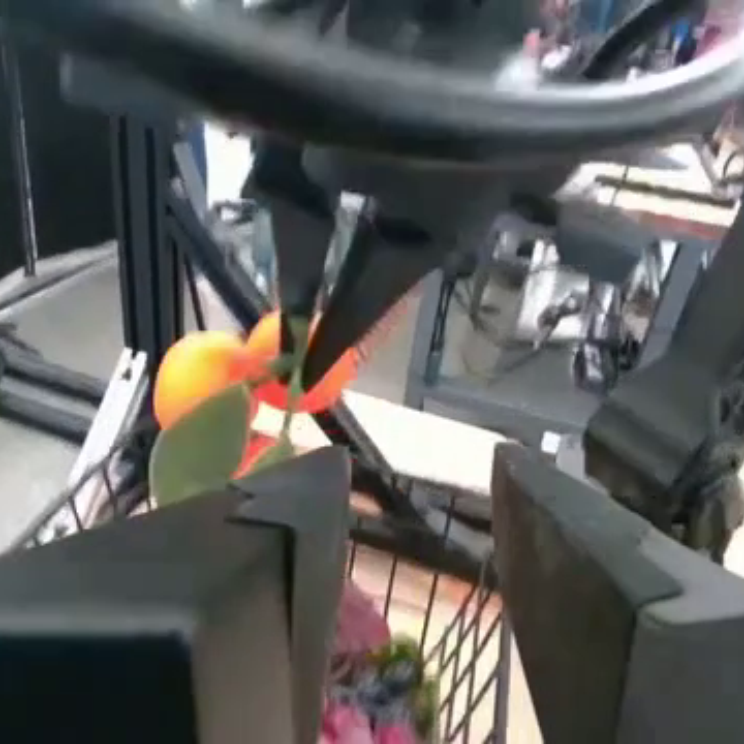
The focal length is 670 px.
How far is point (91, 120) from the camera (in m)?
2.697
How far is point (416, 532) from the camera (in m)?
0.473
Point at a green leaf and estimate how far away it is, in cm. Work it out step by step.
Pixel: (199, 447)
Edge pixels: (151, 487), (249, 418)
Size in pixels = sqrt((249 - 151)**2 + (487 - 418)**2) = 120 px
True size ~ 4.4 cm
Distance = focal length * true size / size in pixels = 670 * 4.4 / 120 = 24.6 cm
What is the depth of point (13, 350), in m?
0.641
